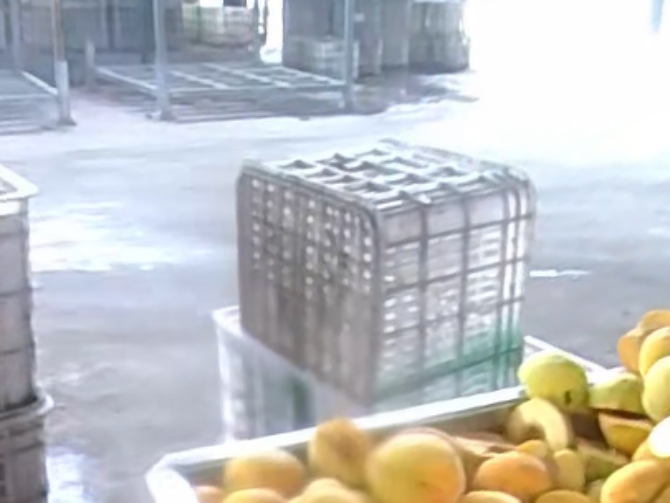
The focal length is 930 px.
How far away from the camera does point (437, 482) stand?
2.074ft

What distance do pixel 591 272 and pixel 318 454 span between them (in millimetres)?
2181

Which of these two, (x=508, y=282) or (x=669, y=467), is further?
(x=508, y=282)

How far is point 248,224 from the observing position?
1438mm

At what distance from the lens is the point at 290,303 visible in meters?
1.373

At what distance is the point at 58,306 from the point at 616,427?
189.0cm

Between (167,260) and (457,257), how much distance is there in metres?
1.565

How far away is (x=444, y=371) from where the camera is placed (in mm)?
1328

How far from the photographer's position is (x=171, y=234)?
2.849 metres

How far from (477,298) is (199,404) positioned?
0.630 metres

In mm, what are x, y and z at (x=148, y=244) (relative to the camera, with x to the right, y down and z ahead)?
(-557, -22, 2803)

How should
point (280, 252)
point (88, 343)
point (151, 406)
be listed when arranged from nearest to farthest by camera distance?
point (280, 252) → point (151, 406) → point (88, 343)

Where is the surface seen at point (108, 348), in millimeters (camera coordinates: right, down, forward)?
(-502, 215, 2084)

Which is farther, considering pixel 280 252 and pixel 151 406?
pixel 151 406

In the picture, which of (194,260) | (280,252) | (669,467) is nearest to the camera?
(669,467)

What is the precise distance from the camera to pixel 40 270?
2.552m

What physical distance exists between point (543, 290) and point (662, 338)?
185.8cm

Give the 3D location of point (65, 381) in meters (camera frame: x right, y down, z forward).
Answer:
(-0.558, 0.270, 1.952)

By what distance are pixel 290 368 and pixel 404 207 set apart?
296 millimetres

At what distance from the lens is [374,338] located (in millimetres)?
1239

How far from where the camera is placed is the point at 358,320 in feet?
4.111

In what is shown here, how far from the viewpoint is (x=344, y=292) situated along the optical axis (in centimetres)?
125.9

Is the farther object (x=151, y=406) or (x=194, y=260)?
(x=194, y=260)
